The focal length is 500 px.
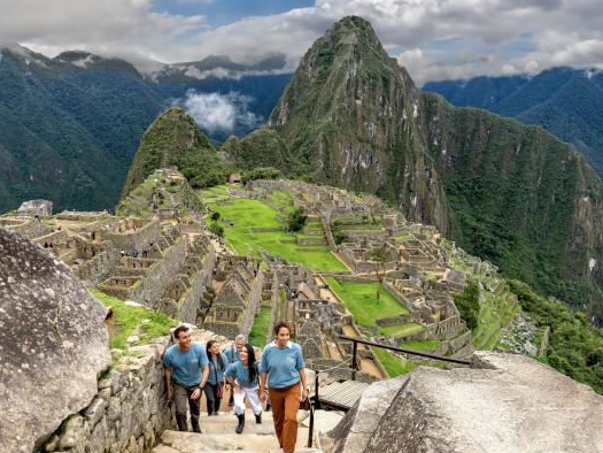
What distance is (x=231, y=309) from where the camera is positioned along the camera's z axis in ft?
66.1

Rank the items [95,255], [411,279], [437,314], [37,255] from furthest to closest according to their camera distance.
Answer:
1. [411,279]
2. [437,314]
3. [95,255]
4. [37,255]

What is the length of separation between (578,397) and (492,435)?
1.30m

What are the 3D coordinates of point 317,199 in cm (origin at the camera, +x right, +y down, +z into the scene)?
(216, -364, 6782)

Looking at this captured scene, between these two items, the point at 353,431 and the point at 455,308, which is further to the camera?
the point at 455,308

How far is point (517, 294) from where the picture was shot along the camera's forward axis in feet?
222

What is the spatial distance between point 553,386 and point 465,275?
48.2 meters

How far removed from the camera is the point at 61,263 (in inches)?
221

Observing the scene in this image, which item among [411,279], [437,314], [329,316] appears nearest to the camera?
[329,316]

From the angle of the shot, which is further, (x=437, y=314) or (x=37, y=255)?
(x=437, y=314)

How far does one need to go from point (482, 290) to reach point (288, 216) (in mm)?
22407

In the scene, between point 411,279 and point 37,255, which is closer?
point 37,255

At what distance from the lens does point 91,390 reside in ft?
14.9

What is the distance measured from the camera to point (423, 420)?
419cm

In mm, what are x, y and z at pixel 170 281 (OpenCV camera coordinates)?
(-5258, 2199, 19834)

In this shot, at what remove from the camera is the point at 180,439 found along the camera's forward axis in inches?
242

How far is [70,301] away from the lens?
5.11 metres

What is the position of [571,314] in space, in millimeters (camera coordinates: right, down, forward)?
(37264, 12179, 69710)

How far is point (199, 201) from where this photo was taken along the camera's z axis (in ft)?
190

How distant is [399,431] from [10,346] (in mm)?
3363

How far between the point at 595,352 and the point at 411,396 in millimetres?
55202

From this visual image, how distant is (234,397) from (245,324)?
13152 mm

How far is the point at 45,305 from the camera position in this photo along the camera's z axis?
15.6ft
